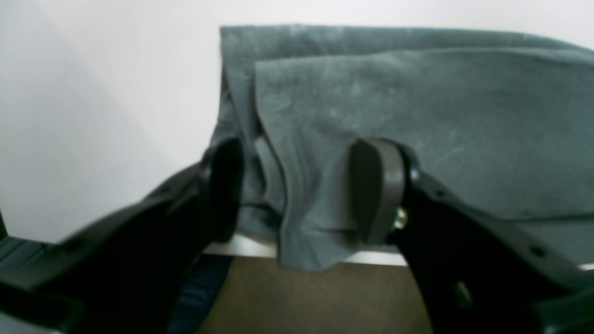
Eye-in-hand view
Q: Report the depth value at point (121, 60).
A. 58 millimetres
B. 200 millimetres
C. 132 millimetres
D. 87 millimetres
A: C. 132 millimetres
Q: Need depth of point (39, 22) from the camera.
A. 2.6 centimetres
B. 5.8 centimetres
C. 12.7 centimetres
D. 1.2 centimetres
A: C. 12.7 centimetres
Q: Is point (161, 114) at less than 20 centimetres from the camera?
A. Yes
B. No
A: A. Yes
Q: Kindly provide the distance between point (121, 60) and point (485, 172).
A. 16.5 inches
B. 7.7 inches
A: B. 7.7 inches
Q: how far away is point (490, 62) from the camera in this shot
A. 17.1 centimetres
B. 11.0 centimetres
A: B. 11.0 centimetres
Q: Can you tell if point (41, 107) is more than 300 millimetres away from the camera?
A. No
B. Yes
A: A. No
